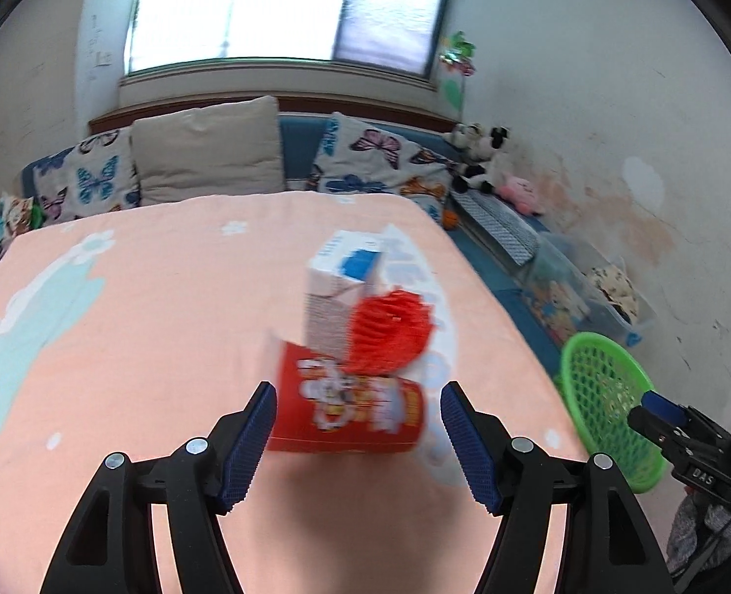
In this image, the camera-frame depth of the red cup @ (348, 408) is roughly 0.174 m.
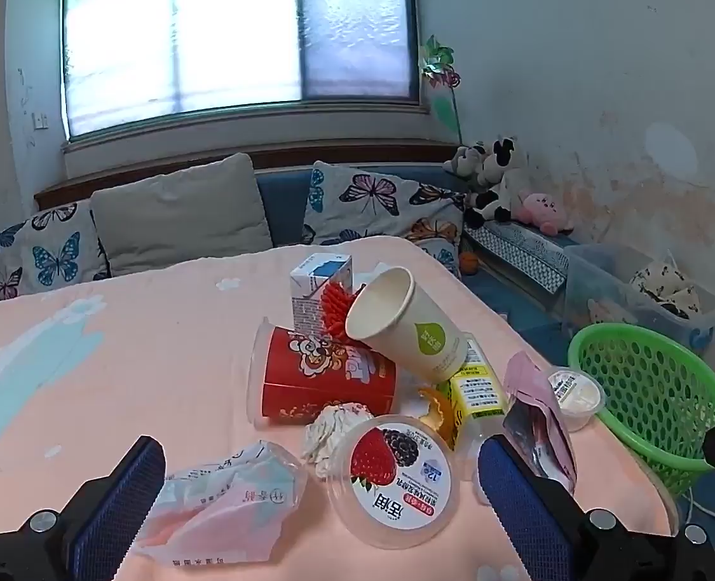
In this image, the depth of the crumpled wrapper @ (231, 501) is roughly 0.190 m.
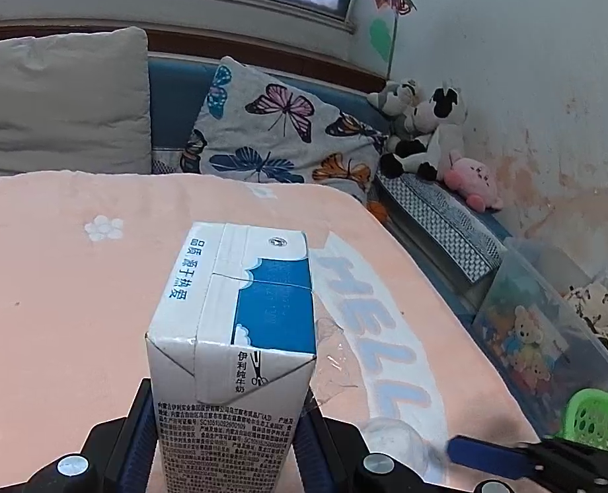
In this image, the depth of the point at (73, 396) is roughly 0.203 m.
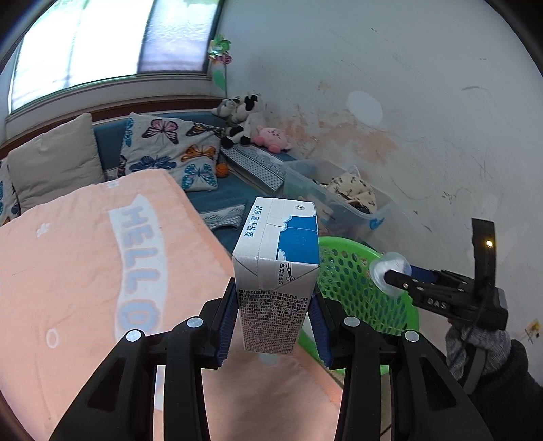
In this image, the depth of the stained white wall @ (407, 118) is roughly 0.640 m.
